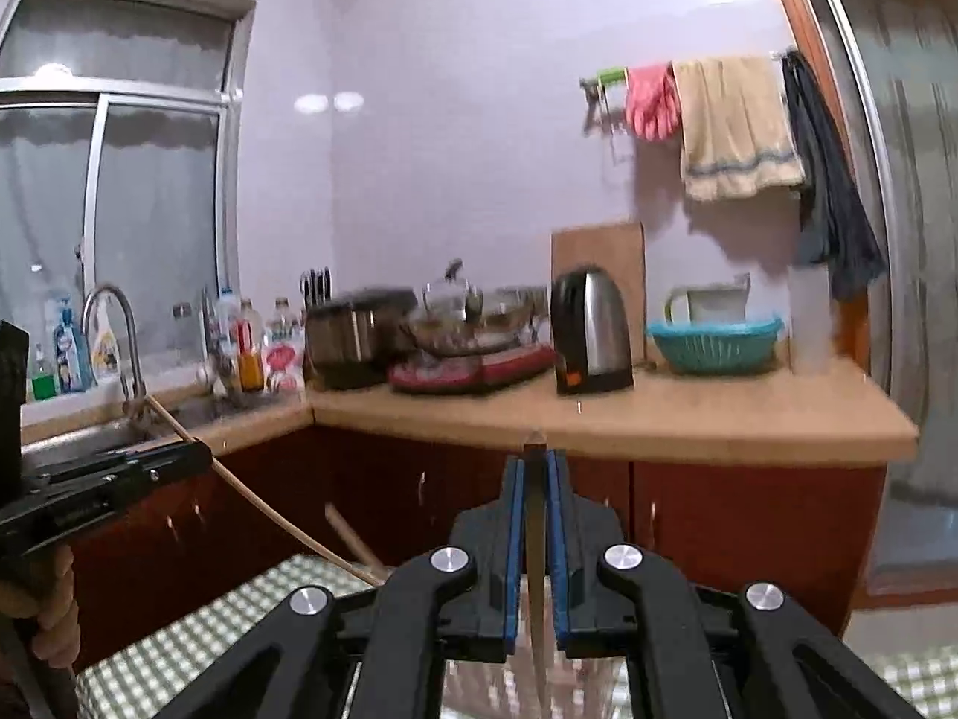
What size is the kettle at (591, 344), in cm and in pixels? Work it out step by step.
True size ≈ 22.0 cm
Edges: (584, 267), (596, 391)
Apparent size = sqrt((596 - 584)^2 + (391 - 267)^2) = 125 px
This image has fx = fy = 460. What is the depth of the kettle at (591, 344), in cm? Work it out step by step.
Distance = focal length * true size / apparent size = 460 * 22.0 / 125 = 81.0 cm
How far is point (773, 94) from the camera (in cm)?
81.8
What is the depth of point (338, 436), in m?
0.926
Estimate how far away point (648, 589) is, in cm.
6.4
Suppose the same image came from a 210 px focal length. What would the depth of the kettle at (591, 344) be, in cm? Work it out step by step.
Distance = focal length * true size / apparent size = 210 * 22.0 / 125 = 37.0 cm
